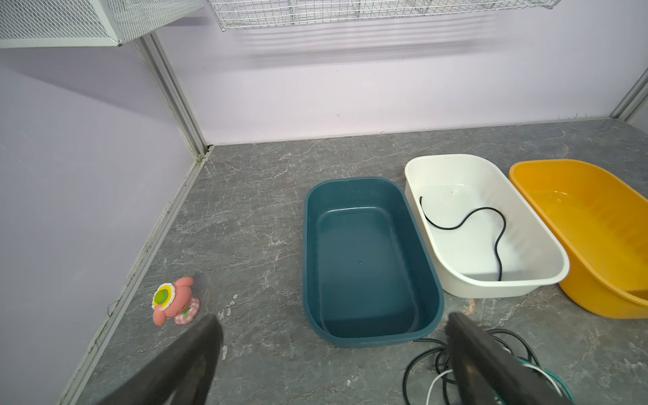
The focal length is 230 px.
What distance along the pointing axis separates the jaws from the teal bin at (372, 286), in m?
Approx. 0.186 m.
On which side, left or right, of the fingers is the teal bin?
Right, that's it.
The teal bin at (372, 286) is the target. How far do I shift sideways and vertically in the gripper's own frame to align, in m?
You'd move 0.068 m right and 0.171 m down.
